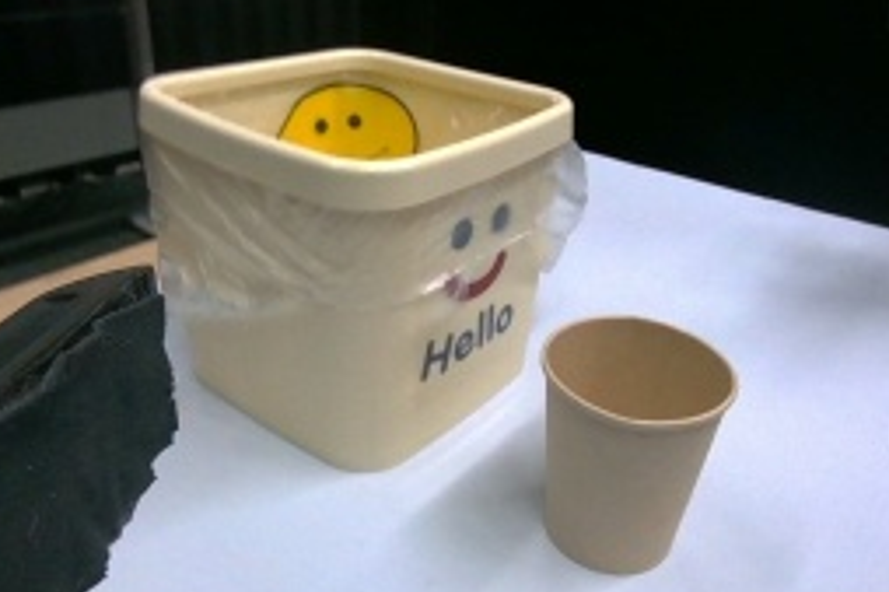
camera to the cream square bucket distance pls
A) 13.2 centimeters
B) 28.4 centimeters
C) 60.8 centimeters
B
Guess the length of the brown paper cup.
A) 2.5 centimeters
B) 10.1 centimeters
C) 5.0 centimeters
B
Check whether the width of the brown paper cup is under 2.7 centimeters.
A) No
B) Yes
A
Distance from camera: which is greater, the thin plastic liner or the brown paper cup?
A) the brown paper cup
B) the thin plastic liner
B
